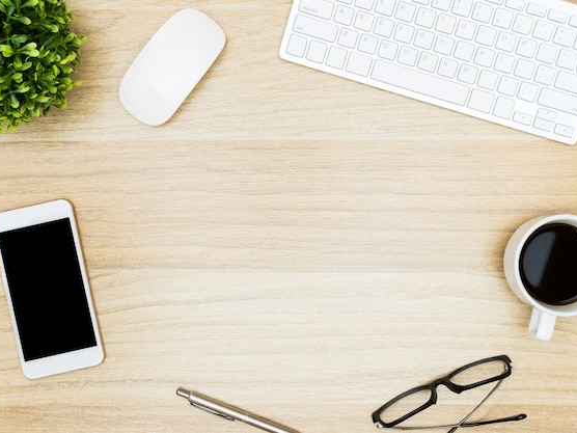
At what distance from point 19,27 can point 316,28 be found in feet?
1.05

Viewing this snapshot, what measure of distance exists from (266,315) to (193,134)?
0.23 m

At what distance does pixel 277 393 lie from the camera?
667mm

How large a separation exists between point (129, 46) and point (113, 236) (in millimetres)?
230

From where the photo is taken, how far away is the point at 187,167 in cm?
67

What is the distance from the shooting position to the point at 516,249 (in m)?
0.61

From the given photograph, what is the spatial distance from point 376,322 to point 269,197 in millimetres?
197

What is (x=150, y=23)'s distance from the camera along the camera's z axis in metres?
0.67

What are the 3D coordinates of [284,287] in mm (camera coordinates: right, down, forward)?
(-4, 85, 664)

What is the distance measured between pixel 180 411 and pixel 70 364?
0.14 meters

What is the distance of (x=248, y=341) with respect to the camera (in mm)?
667

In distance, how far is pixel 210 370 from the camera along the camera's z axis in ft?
2.20

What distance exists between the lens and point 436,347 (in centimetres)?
66

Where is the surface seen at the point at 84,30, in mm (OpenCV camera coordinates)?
(-245, -223, 668)

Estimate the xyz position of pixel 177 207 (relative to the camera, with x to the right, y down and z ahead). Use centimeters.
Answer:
(-13, -1, 67)

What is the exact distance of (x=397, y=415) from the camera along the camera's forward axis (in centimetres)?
67

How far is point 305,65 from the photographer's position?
2.14 feet

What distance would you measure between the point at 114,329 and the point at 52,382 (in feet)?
0.33
